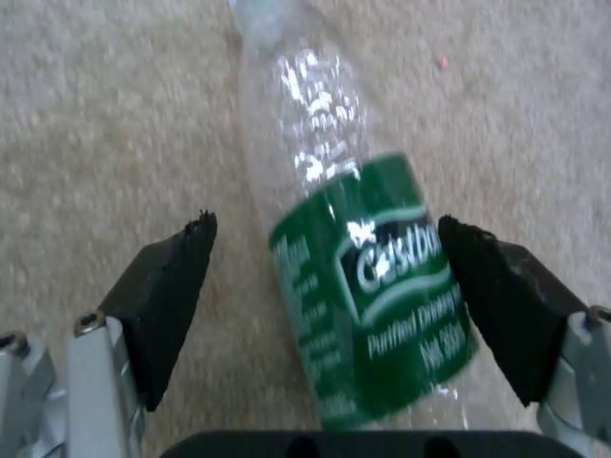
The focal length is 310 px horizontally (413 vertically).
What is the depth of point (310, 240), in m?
0.104
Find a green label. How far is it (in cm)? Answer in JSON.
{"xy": [379, 313], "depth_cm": 9.6}
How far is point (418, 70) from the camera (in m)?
0.207
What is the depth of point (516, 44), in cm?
25.3
